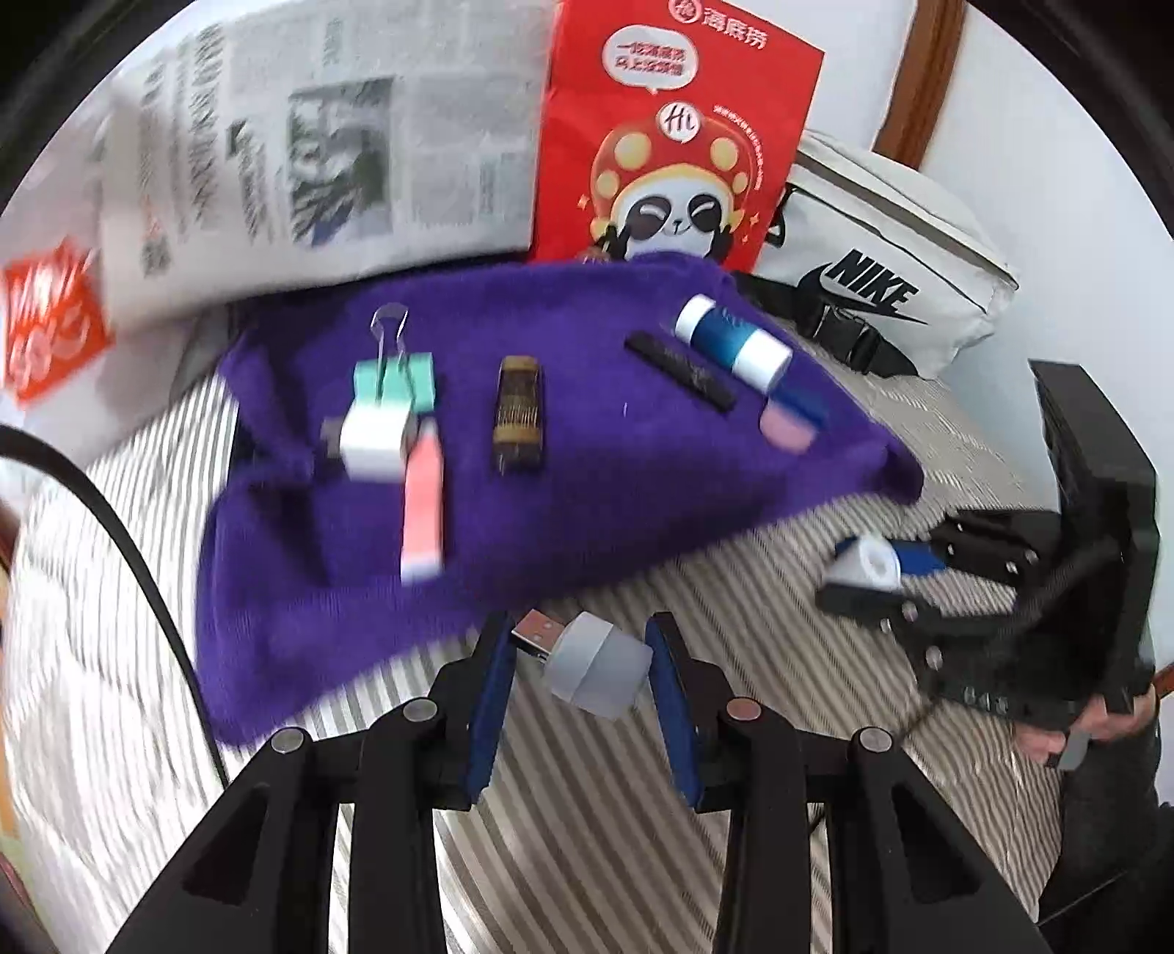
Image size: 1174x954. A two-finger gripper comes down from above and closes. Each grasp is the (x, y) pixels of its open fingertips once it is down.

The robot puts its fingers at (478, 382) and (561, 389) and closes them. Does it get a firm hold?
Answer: Yes

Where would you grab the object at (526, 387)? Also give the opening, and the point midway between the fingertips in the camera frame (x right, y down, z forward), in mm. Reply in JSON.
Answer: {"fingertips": [[473, 409], [563, 415]], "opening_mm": 46, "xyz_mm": [-31, -49, 222]}

